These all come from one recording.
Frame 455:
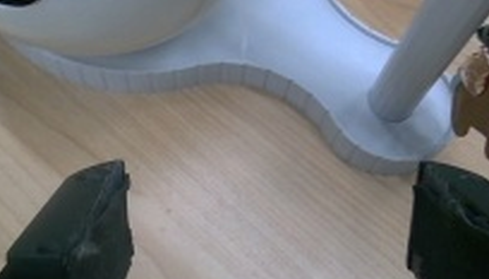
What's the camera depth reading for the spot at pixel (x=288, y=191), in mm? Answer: ~218 millimeters
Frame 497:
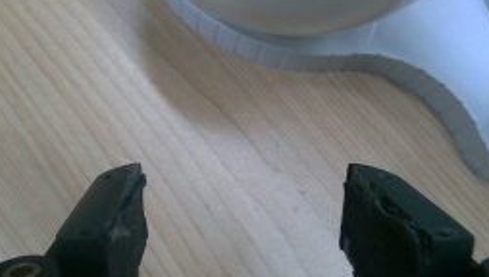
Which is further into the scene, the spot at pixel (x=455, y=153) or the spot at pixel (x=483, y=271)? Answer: the spot at pixel (x=455, y=153)
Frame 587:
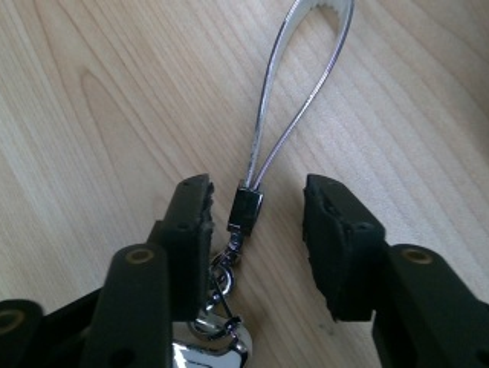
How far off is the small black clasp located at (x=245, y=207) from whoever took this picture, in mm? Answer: ~108 millimeters
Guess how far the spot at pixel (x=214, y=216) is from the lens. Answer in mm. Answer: ~125 millimeters
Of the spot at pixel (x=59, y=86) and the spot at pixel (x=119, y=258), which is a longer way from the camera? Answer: the spot at pixel (x=59, y=86)
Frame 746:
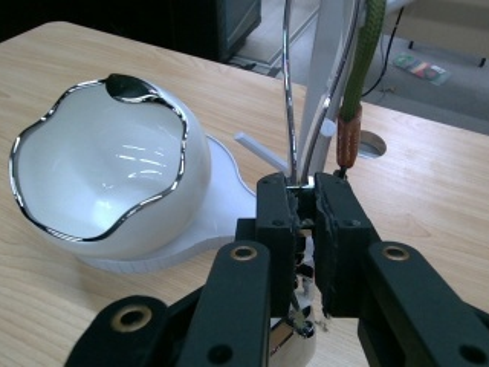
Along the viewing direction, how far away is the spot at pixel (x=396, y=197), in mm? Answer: ~321 millimeters
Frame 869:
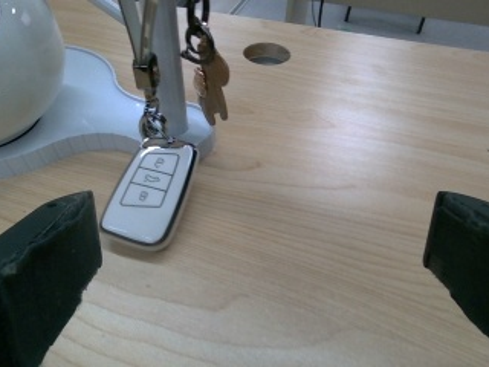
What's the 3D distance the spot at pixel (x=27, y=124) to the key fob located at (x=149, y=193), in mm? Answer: ~102 millimeters
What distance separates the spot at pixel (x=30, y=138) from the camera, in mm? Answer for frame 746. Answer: ~249 millimeters
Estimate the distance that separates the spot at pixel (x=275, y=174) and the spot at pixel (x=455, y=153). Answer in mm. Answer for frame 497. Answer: ~83 millimeters
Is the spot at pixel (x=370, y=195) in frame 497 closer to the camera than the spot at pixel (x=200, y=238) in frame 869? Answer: yes
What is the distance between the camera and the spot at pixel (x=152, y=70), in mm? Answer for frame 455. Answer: ~221 millimeters
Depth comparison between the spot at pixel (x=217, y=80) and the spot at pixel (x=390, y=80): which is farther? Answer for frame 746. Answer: the spot at pixel (x=390, y=80)
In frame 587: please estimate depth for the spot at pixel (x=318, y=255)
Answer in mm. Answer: ~89 millimeters
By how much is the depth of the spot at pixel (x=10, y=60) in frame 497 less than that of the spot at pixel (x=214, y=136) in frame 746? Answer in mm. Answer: 203 millimeters
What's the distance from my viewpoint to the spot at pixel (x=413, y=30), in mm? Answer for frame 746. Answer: ~1241 millimeters
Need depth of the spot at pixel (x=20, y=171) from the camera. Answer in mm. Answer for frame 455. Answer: ~213 millimeters
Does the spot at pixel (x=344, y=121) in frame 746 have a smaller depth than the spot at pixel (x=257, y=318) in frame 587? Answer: no
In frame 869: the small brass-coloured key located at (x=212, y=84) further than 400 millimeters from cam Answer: no
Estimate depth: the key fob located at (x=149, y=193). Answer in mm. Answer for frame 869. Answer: ~183 millimeters
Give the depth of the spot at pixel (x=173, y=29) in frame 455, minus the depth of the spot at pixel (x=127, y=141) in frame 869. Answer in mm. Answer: -44 millimeters
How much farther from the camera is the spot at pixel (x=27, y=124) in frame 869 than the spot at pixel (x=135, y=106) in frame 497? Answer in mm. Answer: 29 millimeters
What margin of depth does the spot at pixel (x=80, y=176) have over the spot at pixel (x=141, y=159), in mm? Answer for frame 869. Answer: ~31 millimeters
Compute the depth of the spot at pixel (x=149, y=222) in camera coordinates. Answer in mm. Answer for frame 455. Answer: ~208 millimeters
